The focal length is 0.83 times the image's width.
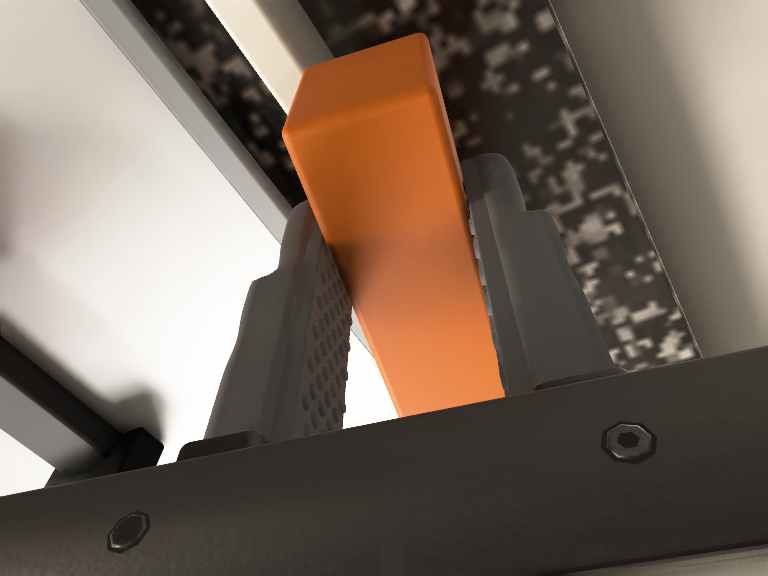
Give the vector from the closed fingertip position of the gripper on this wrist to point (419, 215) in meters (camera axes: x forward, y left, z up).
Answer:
(-0.024, -0.002, -0.003)

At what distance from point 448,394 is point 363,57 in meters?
0.08

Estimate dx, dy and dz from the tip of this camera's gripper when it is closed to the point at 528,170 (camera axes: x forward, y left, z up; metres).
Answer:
(0.047, -0.040, 0.019)

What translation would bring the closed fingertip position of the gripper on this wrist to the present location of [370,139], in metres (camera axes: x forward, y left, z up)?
(-0.033, 0.007, 0.010)

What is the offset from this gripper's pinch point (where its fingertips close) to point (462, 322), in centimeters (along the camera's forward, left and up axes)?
(-0.9, -1.3, -2.5)

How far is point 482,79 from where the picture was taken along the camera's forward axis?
18.3 cm

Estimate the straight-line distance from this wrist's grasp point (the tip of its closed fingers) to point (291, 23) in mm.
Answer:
59

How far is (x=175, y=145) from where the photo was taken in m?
0.19

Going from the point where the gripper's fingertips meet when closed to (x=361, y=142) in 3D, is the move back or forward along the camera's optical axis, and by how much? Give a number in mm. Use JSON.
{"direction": "back", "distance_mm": 33}

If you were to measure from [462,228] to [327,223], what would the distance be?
2.7 cm

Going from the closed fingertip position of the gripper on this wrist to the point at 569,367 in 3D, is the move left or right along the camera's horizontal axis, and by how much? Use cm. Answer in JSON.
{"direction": "right", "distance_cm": 1.9}

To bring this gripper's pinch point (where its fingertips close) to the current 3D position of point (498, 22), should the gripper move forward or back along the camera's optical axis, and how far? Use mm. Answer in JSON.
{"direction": "forward", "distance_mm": 21}

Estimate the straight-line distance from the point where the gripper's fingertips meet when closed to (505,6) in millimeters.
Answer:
66

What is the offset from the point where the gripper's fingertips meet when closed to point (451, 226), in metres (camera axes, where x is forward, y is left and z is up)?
(-0.023, -0.009, -0.005)

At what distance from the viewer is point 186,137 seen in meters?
0.19

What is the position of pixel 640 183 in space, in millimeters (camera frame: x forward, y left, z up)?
(237, -95, 39)

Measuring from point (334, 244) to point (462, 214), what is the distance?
1.05 inches

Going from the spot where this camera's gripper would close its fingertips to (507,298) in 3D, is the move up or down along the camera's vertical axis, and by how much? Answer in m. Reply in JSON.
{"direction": "down", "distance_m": 0.019}

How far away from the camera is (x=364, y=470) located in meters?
0.06

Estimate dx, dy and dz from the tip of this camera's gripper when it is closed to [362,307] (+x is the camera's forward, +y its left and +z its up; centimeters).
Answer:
(-1.1, 1.0, -2.2)
